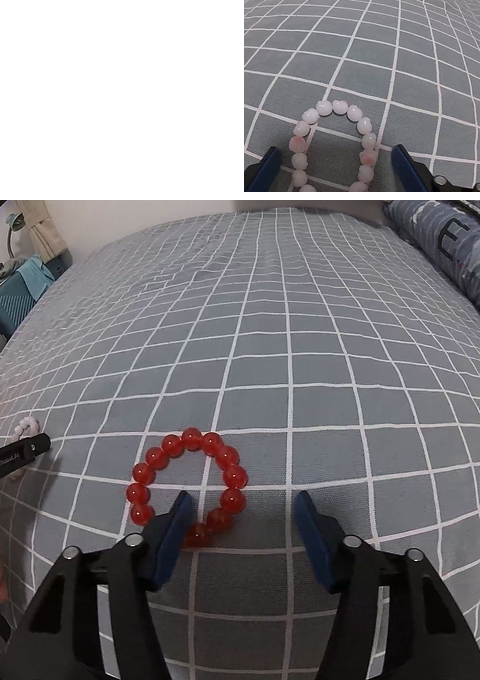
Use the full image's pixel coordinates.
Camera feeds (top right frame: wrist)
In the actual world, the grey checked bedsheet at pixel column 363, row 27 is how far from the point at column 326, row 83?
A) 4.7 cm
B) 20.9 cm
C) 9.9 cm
C
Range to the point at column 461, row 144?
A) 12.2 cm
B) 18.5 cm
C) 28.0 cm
A
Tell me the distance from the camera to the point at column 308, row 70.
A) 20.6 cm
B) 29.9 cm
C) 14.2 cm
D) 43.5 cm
C
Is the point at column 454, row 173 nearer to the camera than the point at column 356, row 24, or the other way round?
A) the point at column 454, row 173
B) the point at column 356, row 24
A
